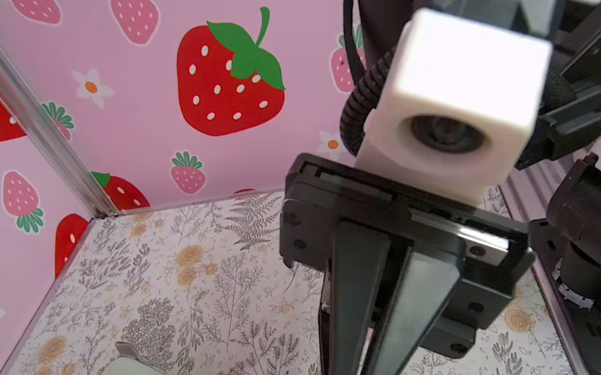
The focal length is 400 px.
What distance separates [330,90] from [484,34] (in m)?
0.573

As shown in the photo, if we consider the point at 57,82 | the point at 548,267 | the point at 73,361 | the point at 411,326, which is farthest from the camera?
the point at 57,82

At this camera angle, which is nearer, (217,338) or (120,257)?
(217,338)

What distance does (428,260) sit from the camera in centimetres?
13.8

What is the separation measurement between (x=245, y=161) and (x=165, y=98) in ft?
0.531

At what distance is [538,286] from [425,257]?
1.286 feet

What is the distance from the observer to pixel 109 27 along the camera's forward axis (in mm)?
624

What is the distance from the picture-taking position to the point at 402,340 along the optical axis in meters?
0.126

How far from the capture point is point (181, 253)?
0.642m

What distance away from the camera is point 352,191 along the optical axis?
0.159 m

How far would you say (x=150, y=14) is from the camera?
606mm

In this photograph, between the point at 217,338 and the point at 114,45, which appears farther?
the point at 114,45

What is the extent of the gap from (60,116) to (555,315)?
796 mm

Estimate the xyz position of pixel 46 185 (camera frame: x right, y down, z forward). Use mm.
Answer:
(-443, 2, 730)

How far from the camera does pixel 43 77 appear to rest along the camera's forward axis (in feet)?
2.244

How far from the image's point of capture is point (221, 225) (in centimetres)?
66.7

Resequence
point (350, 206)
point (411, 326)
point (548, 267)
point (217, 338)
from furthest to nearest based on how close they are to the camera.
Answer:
point (217, 338)
point (548, 267)
point (350, 206)
point (411, 326)

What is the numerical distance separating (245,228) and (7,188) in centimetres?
37.8

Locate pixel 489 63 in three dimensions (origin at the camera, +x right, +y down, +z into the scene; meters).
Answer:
(0.038, -0.023, 0.081)

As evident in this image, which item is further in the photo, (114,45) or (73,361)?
(114,45)

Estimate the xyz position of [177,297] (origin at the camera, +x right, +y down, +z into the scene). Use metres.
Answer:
(-0.177, 0.153, 0.571)

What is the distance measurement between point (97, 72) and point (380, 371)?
0.681 metres

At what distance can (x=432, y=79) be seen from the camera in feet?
0.280
